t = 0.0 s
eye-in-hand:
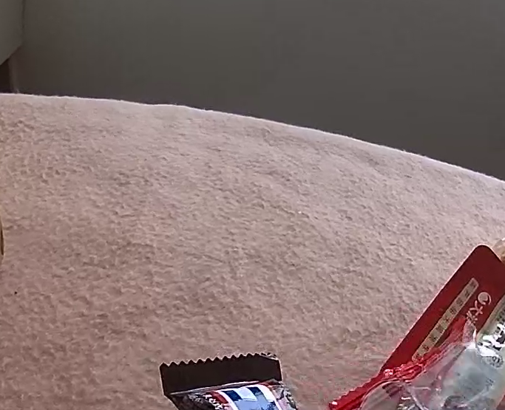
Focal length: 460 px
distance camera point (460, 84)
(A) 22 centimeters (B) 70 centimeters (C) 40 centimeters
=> (B) 70 centimeters
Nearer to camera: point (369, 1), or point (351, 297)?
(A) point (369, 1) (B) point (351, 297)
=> (B) point (351, 297)
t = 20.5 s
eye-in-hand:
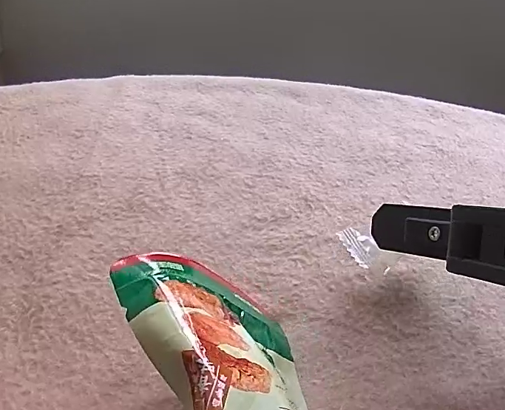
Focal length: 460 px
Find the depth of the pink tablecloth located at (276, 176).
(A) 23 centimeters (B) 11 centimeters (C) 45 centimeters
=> (A) 23 centimeters
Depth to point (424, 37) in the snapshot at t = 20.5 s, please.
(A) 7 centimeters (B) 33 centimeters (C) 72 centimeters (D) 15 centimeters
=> (C) 72 centimeters
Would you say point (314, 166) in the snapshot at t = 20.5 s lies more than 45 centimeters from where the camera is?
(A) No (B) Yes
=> (A) No
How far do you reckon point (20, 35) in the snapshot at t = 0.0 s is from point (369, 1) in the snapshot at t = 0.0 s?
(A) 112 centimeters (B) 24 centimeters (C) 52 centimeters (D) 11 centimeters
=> (C) 52 centimeters
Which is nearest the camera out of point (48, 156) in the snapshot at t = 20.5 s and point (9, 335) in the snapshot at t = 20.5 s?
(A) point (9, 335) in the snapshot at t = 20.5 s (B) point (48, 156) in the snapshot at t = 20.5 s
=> (A) point (9, 335) in the snapshot at t = 20.5 s
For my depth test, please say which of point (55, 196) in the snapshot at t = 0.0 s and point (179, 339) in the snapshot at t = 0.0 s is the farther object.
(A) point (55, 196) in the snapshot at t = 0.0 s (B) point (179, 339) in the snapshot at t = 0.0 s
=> (A) point (55, 196) in the snapshot at t = 0.0 s
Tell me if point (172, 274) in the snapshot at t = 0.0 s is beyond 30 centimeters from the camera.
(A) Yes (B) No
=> (B) No
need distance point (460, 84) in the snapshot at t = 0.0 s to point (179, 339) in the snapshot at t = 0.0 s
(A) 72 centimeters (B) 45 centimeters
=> (A) 72 centimeters
